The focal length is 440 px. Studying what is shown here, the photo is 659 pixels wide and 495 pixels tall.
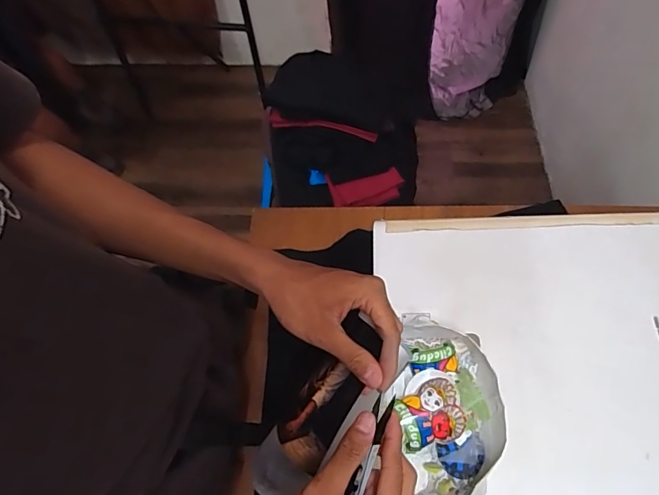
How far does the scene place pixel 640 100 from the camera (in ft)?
4.905

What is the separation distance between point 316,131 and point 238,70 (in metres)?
1.303

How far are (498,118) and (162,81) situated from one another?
1.564 meters

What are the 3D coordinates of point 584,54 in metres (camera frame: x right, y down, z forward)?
(1.045, -0.788, 1.676)

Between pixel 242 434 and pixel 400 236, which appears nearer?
pixel 242 434

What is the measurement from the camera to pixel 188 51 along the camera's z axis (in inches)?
82.26

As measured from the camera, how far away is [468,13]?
6.047 feet

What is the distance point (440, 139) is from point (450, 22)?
0.490m

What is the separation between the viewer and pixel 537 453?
0.472m

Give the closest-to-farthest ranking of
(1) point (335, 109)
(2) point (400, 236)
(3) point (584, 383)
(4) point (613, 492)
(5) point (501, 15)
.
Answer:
(4) point (613, 492) → (3) point (584, 383) → (2) point (400, 236) → (1) point (335, 109) → (5) point (501, 15)

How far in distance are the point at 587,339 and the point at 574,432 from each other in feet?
0.379

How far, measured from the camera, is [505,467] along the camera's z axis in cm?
46.8

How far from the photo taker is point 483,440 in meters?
0.476

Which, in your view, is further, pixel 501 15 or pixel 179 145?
pixel 179 145

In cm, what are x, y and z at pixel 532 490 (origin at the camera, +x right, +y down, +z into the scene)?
(22.2, 26.4, 45.5)

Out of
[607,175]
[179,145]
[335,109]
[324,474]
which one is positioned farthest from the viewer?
[179,145]

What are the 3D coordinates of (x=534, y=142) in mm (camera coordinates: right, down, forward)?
(919, -468, 1856)

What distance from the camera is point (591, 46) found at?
1650 mm

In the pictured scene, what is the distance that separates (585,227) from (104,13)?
1975 millimetres

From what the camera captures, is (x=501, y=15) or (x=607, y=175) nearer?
(x=607, y=175)

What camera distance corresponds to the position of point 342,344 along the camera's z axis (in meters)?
0.363

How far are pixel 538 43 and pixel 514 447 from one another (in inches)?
79.56

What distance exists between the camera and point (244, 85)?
6.878 feet
